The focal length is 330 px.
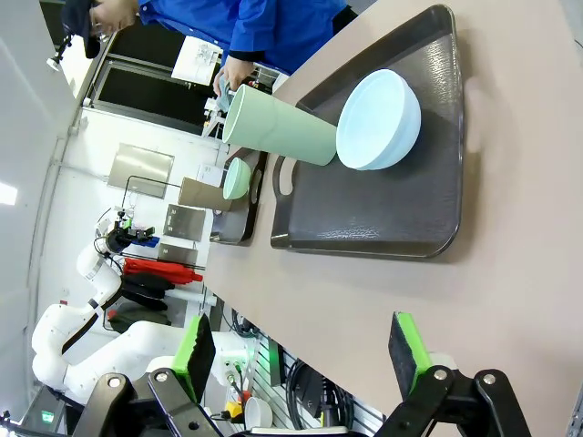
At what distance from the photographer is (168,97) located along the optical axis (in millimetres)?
4229

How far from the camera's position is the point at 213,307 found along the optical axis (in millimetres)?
4495

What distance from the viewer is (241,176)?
810 millimetres

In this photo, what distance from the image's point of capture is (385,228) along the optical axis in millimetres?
354

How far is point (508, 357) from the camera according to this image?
0.197 m

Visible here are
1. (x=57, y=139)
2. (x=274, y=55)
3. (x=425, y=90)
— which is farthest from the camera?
(x=57, y=139)

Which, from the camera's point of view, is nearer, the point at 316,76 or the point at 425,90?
the point at 425,90

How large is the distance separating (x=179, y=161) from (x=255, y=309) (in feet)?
13.580

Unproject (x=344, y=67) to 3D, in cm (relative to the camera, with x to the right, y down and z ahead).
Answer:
(7.5, -24.3, 46.5)

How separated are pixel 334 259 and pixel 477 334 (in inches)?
9.37

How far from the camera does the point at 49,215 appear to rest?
3541 millimetres

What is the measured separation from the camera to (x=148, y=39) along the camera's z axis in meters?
4.030

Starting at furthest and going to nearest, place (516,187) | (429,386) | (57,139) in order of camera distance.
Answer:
1. (57,139)
2. (516,187)
3. (429,386)

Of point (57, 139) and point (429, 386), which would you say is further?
point (57, 139)

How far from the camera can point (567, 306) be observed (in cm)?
16.5

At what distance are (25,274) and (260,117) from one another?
13.833 ft

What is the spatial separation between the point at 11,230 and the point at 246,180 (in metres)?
3.297

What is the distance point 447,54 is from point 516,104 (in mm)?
119

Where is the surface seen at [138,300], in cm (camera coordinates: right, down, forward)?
(-215.0, 102.4, 411.9)

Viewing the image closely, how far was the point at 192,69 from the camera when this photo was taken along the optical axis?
302.9 cm

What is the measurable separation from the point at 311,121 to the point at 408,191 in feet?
0.627

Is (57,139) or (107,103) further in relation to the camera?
(107,103)

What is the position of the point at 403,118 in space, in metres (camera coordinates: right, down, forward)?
(0.097, -0.097, 0.279)
